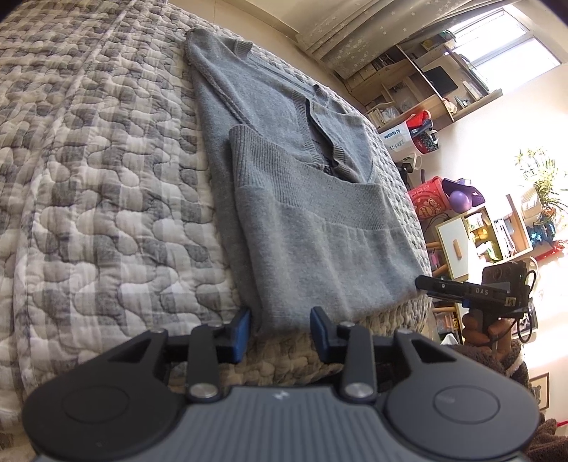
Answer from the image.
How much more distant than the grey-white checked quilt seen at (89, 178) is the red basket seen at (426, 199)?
59.6 inches

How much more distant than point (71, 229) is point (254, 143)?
3.8 inches

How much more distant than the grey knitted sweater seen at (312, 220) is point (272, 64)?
5.5 inches

